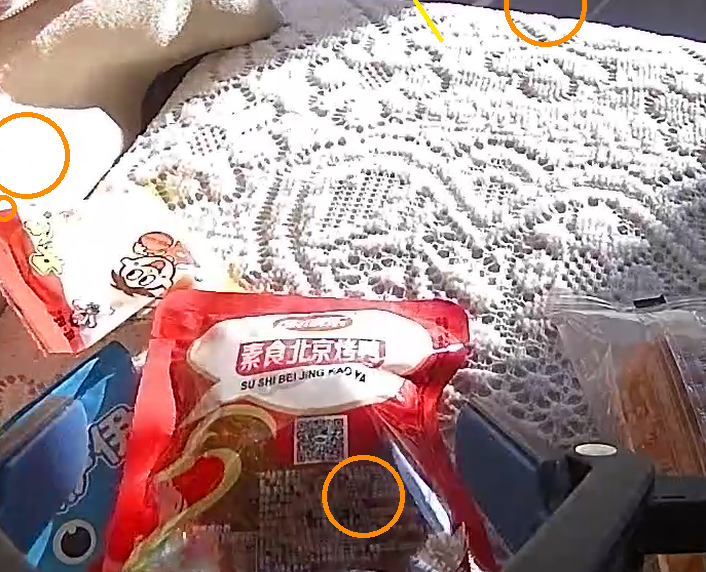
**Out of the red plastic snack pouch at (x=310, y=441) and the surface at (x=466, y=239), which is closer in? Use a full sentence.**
From the camera's viewpoint, the closer of the red plastic snack pouch at (x=310, y=441) and the surface at (x=466, y=239) is the red plastic snack pouch at (x=310, y=441).

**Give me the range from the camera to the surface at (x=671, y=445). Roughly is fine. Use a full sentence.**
The camera's distance to the surface at (x=671, y=445) comes out to 17 centimeters.

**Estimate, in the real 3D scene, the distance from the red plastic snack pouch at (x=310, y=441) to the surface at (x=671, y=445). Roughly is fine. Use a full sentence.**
Taking depth into account, the red plastic snack pouch at (x=310, y=441) and the surface at (x=671, y=445) are 9 centimeters apart.

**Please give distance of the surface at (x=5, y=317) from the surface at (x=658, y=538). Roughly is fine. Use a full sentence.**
distance from the surface at (x=5, y=317) to the surface at (x=658, y=538) is roughly 24 centimeters

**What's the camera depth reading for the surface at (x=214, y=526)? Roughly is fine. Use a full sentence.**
The surface at (x=214, y=526) sits 18 centimeters from the camera.

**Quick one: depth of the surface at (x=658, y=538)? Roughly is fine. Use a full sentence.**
The surface at (x=658, y=538) lies at roughly 9 centimeters from the camera.

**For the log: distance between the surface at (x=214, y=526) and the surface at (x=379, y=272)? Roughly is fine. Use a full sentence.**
In the real scene, the surface at (x=214, y=526) and the surface at (x=379, y=272) are separated by 11 centimeters, point to point.

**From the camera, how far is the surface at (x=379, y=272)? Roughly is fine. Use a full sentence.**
From the viewpoint of this photo, the surface at (x=379, y=272) is 25 centimeters away.

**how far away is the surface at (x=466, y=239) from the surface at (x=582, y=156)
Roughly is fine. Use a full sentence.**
From the surface at (x=582, y=156) to the surface at (x=466, y=239) it is 6 centimeters.

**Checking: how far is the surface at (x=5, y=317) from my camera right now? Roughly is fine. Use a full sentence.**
From where the picture was taken, the surface at (x=5, y=317) is about 26 centimeters away.

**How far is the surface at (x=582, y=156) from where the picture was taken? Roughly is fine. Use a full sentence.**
The surface at (x=582, y=156) has a depth from the camera of 27 centimeters.

